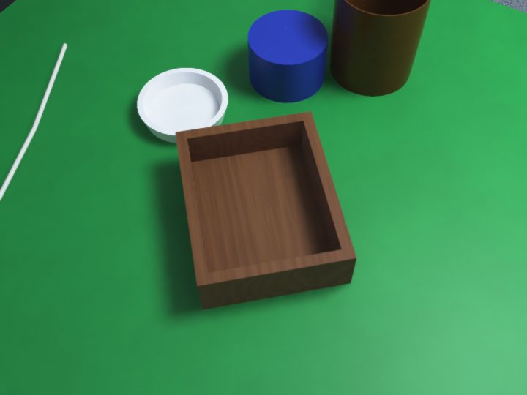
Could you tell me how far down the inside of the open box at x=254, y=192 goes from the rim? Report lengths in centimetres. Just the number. 3
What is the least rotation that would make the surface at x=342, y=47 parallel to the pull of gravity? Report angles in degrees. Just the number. 1
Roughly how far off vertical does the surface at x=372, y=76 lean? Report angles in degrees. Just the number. 2
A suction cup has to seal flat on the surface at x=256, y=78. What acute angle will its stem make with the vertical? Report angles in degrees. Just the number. 90
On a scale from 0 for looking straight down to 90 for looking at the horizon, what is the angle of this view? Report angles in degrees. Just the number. 34
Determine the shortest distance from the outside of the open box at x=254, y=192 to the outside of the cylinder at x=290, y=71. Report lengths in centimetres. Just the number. 4
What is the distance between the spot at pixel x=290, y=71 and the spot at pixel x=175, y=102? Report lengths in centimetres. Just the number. 10
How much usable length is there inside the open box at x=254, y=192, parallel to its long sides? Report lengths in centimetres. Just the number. 11
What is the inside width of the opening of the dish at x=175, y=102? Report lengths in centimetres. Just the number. 6
